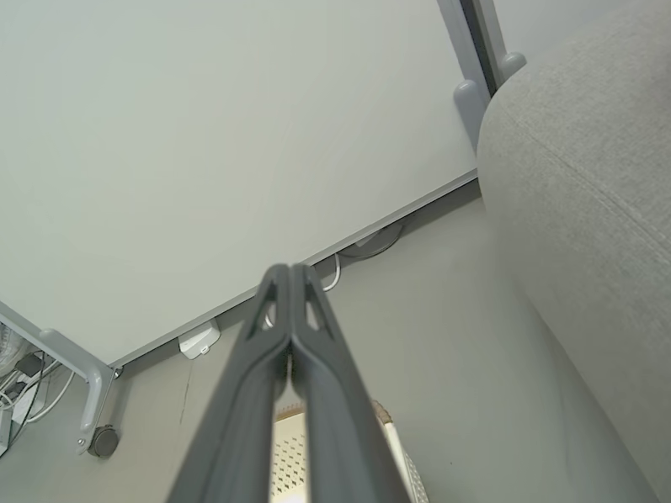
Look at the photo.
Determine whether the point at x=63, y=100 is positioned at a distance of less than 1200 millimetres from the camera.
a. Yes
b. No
a
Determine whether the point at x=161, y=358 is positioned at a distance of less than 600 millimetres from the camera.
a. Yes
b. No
b
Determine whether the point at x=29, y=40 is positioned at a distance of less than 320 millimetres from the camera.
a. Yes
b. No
b
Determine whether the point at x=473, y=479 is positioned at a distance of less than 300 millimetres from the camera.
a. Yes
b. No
b
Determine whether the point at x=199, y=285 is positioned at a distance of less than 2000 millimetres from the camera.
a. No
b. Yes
b
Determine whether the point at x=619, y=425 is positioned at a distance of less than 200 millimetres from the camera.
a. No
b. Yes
a
